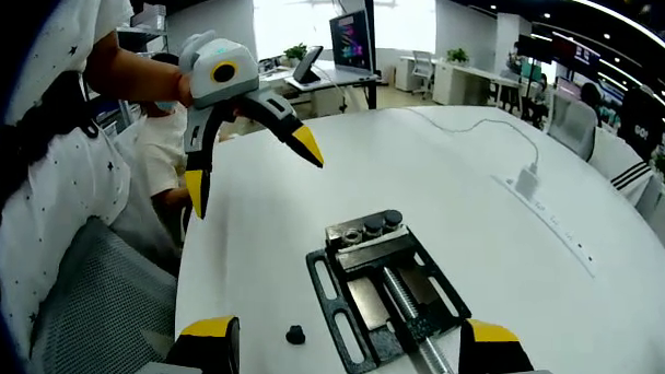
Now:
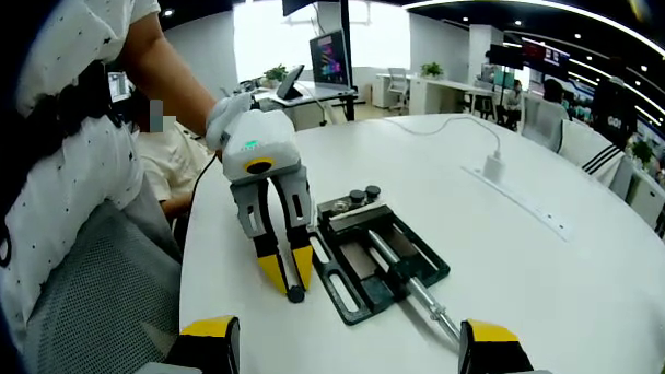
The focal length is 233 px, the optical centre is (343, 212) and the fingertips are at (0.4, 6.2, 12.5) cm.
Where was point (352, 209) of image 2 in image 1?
[366, 240]
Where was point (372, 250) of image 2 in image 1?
[386, 292]
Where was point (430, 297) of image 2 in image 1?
[444, 363]
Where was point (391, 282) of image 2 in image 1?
[402, 336]
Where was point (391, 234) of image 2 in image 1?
[409, 271]
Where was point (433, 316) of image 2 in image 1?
out of view
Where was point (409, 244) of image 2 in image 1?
[429, 285]
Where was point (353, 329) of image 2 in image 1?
out of view
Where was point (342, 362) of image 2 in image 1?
out of view
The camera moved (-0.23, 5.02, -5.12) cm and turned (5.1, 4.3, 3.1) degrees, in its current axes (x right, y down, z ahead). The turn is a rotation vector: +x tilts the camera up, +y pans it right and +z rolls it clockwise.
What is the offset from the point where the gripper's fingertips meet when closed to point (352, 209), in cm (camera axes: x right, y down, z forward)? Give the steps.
Match in image 1: (366, 240)
Lens distortion: small
Without the rotation = (366, 240) rotated by (-5.1, -4.3, -3.1) degrees = (351, 260)
Disparity in y = 260 - 209 = 51 px
Pixels from centre = 260 - 212 = 48 px
Depth = (focal length * move down - pixels from centre * move ahead) / disparity = (233 * 5.02 - 48 * (-5.12)) / 51 = (1169.66 - (-245.76)) / 51 = 1415.42 / 51 = 27.8 cm
Right of the camera = (x - centre x) * depth / focal length = (352 - 343) * 27.8 / 233 = 1.1 cm
Down from the camera = (y - centre y) * depth / focal length = (209 - 212) * 27.8 / 233 = -0.4 cm
From the fingertips = (right, down, depth) - fingertips = (1.1, -0.4, 27.8) - (0.4, 6.2, 12.5) = (0.7, -6.6, 15.3) cm
If I closed now, would that point be between the fingertips? no
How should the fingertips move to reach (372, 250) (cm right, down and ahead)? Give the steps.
Match in image 1: (386, 292)
Lens distortion: small
Without the rotation = (386, 292) rotated by (-5.1, -4.3, -3.1) degrees = (374, 313)
Disparity in y = 313 - 250 = 63 px
Pixels from centre = 313 - 212 = 101 px
Depth = (focal length * move down - pixels from centre * move ahead) / disparity = (233 * 5.02 - 101 * (-5.12)) / 63 = (1169.66 - (-517.12)) / 63 = 1686.78 / 63 = 26.8 cm
Right of the camera = (x - centre x) * depth / focal length = (372 - 343) * 26.8 / 233 = 3.3 cm
Down from the camera = (y - centre y) * depth / focal length = (250 - 212) * 26.8 / 233 = 4.4 cm
From the fingertips = (right, down, depth) - fingertips = (3.3, 4.4, 26.8) - (0.4, 6.2, 12.5) = (2.9, -1.8, 14.3) cm
If I closed now, would that point be between the fingertips? no
